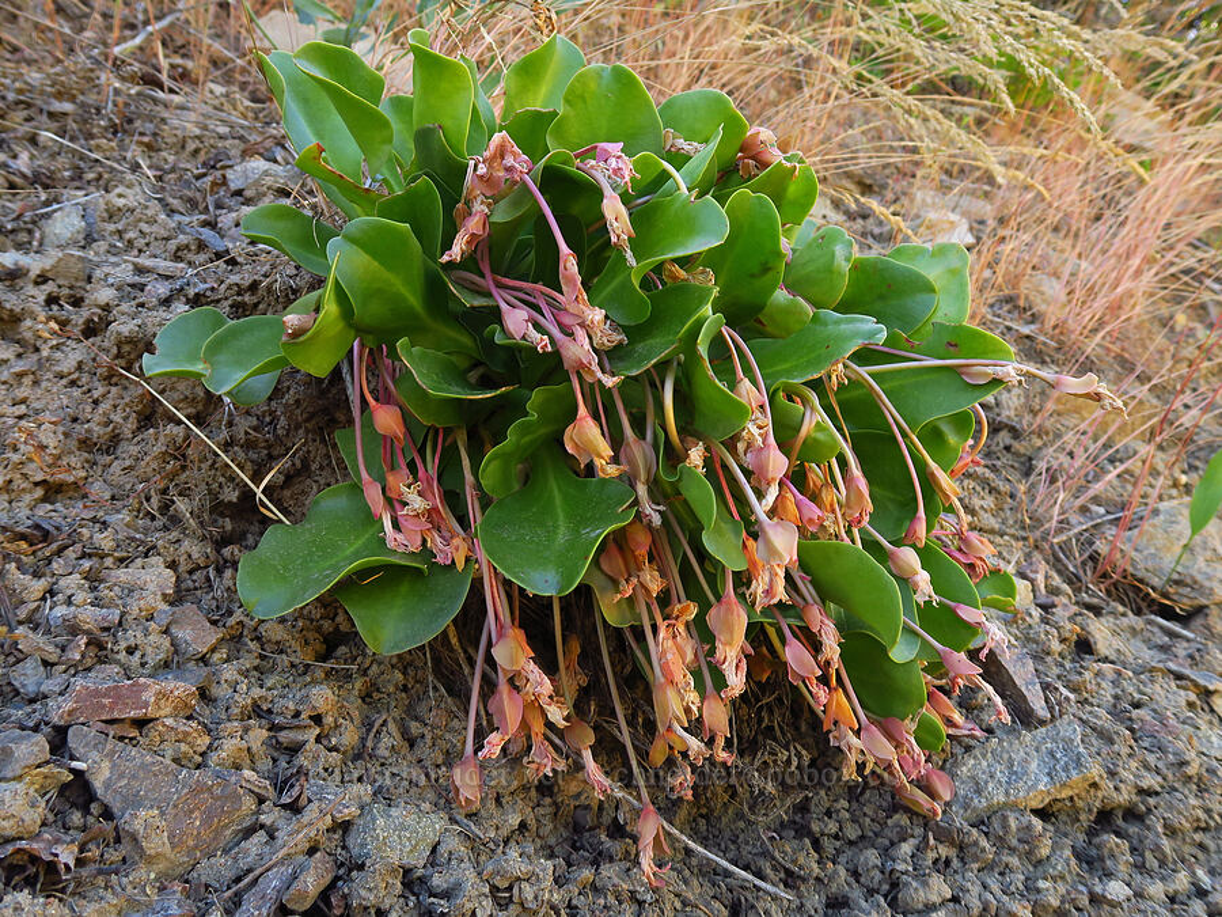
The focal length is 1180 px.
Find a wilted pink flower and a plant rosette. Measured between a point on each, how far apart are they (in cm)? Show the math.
Wilted pink flower: at (651, 845), depth ≈ 38.4 cm
Plant rosette: at (626, 410), depth ≈ 40.4 cm
Gap in the image plane ≈ 14.2 cm
Depth gap = 40.4 − 38.4 = 2.0 cm
Straight-line distance = √(gap in the image plane² + depth gap²) = √(14.2² + 2.0²) = 14.3 cm
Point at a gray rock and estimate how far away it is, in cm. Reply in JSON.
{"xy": [162, 803], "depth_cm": 33.7}
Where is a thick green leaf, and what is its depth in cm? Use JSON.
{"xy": [315, 553], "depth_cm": 39.3}
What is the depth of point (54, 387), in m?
0.436
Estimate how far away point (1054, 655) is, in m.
0.501
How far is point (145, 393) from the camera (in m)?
0.445
